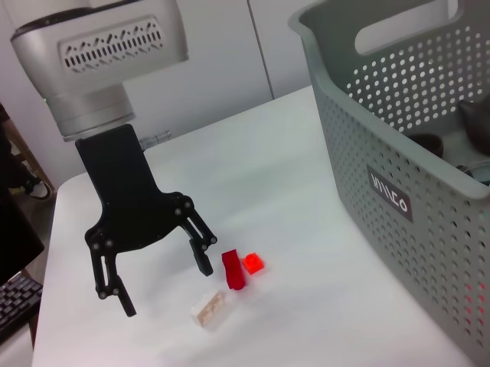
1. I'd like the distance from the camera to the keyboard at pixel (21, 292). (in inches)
33.1 in.
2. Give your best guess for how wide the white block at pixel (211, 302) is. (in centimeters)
1.6 cm.
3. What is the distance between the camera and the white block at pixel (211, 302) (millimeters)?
404 mm.
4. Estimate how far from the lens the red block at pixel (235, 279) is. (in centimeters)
42.3 cm.
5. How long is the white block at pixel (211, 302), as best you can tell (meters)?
0.035 m.
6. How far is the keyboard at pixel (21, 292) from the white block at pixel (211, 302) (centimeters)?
58.3 cm.
